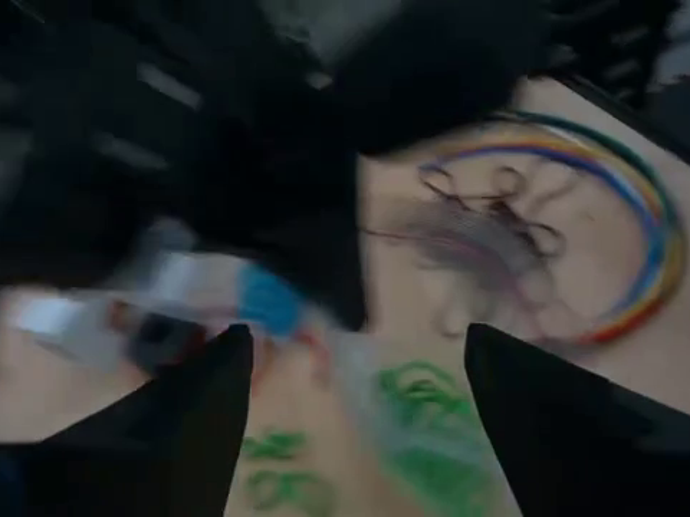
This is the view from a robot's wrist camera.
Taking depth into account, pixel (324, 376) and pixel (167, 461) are 31.3 cm apart.
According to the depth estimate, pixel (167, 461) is 5.9 cm from the camera.
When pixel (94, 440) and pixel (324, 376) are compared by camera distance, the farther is pixel (324, 376).
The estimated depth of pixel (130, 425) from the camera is 5.9 cm.
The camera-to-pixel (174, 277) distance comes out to 39.3 cm.
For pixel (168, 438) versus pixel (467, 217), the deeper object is pixel (467, 217).
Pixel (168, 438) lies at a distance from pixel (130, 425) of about 0.6 cm.
